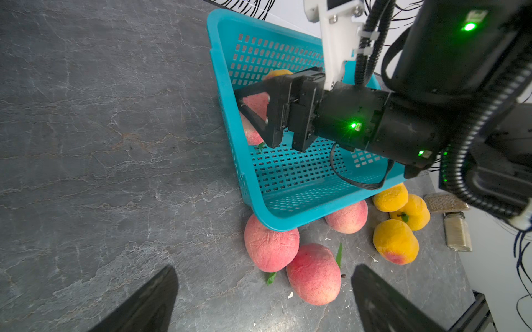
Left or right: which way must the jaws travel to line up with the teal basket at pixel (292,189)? Right.
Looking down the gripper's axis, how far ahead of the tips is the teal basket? 0.221 m.
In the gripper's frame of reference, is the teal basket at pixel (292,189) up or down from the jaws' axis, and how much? Down 0.097 m.
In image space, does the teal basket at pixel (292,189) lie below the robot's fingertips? No.
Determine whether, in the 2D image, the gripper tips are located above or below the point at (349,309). Above.
